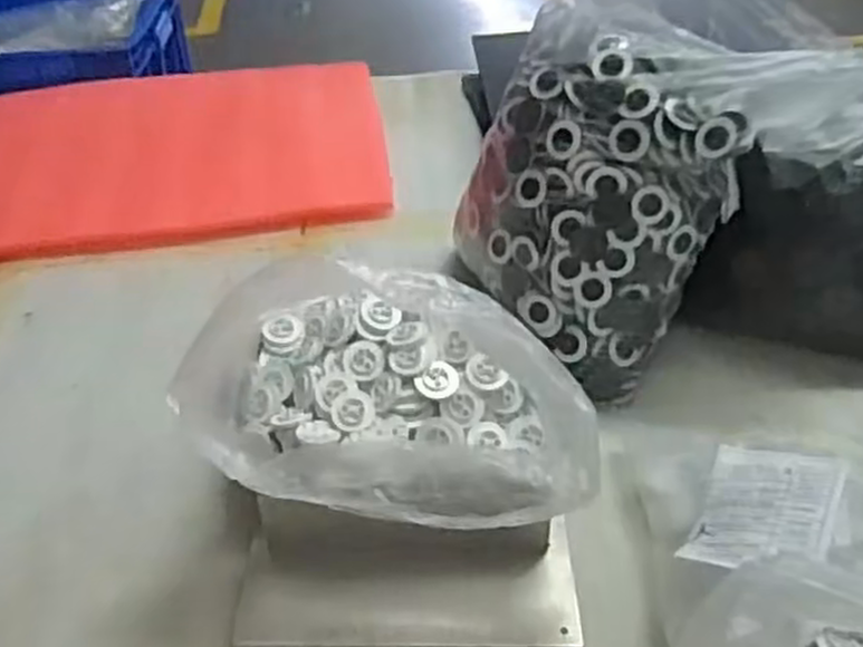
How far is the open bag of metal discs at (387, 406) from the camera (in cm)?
50.5
